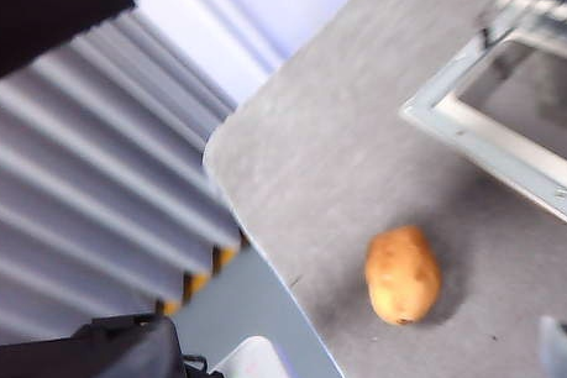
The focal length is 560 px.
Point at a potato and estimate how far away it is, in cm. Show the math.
Location: (403, 276)
Opposite edges: (393, 229), (412, 321)
Apparent size = sqrt((412 - 393)^2 + (321 - 229)^2) = 94 px
Physical size: about 8.1 cm
Distance = focal length * physical size / apparent size = 560 * 8.1 / 94 = 48.3 cm
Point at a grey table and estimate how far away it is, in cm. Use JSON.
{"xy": [334, 138], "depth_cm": 67.5}
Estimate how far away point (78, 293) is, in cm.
154.5
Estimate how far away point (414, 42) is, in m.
0.691
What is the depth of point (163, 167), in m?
1.515
